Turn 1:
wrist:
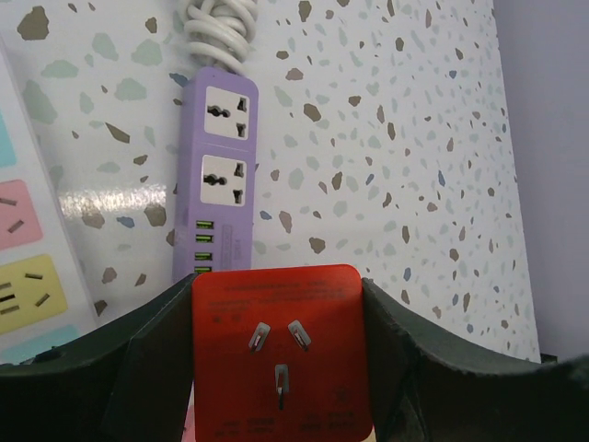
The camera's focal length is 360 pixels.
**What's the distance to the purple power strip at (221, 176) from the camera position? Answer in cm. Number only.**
25.6

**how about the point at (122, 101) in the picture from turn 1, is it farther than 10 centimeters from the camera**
Yes.

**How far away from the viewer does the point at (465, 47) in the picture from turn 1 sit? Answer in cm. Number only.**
51.6

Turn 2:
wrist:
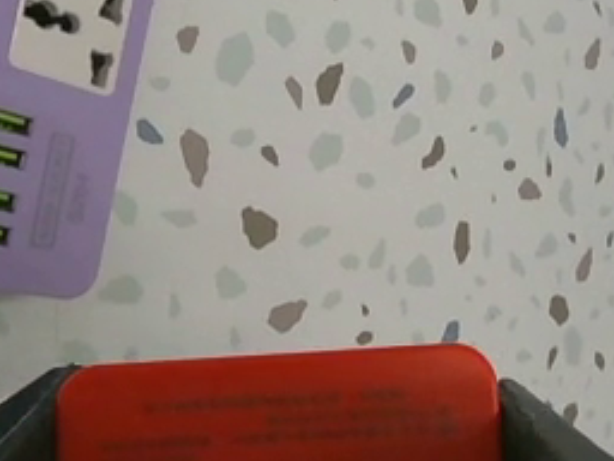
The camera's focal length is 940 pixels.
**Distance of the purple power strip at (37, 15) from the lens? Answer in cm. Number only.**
26.8

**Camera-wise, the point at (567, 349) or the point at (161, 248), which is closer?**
point at (161, 248)

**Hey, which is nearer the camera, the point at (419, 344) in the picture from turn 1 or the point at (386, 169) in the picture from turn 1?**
point at (419, 344) in the picture from turn 1

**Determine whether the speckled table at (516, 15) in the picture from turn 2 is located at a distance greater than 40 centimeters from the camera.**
Yes.

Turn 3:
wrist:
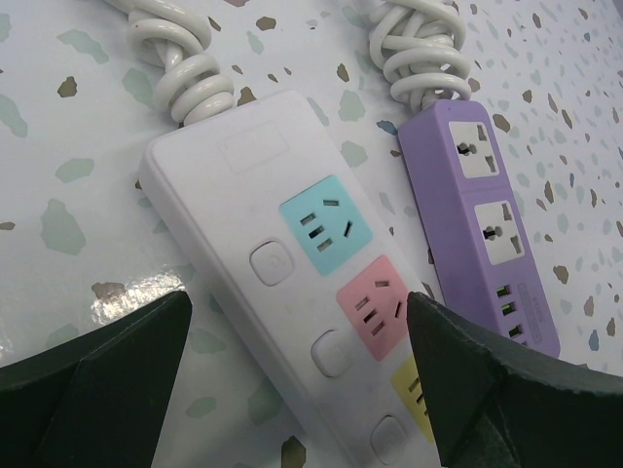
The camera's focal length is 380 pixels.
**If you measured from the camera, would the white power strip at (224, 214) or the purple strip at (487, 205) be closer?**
white power strip

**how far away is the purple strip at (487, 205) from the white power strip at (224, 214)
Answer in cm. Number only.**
15.0

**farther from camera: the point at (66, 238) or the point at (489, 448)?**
point at (66, 238)

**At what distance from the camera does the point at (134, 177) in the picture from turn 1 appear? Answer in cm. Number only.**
25.3

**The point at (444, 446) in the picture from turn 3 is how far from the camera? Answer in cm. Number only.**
10.6

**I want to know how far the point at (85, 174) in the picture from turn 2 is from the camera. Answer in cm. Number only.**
27.8

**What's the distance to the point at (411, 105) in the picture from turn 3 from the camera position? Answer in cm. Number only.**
24.6

